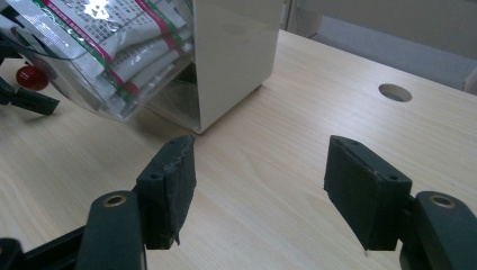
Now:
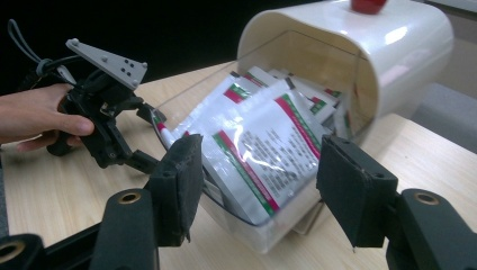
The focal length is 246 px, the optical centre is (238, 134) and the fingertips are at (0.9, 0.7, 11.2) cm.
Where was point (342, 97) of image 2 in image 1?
out of view
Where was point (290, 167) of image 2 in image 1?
[115, 18]
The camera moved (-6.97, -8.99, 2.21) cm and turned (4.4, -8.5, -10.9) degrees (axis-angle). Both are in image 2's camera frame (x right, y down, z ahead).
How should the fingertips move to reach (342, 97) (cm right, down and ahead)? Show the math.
Match in image 1: out of view, so can't triangulate
Estimated depth ≈ 16.3 cm
Right of the camera = (x - centre x) · depth / focal length = (342 - 238) · 16.3 / 246 = 6.9 cm
Down from the camera = (y - centre y) · depth / focal length = (97 - 134) · 16.3 / 246 = -2.5 cm
From the fingertips = (right, down, depth) - fingertips = (6.9, -2.5, 16.3) - (0.9, 0.7, 11.2) = (6.0, -3.2, 5.1) cm
Would the fingertips close on that exact spot? no
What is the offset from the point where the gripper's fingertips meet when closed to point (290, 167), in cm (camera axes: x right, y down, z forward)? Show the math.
Match in image 1: (115, 18)
Lens distortion: small
Corrected for the turn = (115, 18) rotated by (-4.4, 8.5, 10.9) degrees = (181, 30)
Shift in y = 30 - 167 = -137 px
Pixels from centre = 30 - 134 = -104 px
Depth = (focal length · move down - pixels from centre · move ahead) / shift = (246 · (-8.99) - (-104) · 2.21) / (-137) = (-2211.54 - (-229.84)) / (-137) = -1981.7 / (-137) = 14.5 cm
Right of the camera = (x - centre x) · depth / focal length = (290 - 238) · 14.5 / 246 = 3.1 cm
Down from the camera = (y - centre y) · depth / focal length = (167 - 134) · 14.5 / 246 = 1.9 cm
From the fingertips = (right, down, depth) - fingertips = (3.1, 1.9, 14.5) - (0.9, 0.7, 11.2) = (2.2, 1.2, 3.3) cm
Would the fingertips close on that exact spot? no
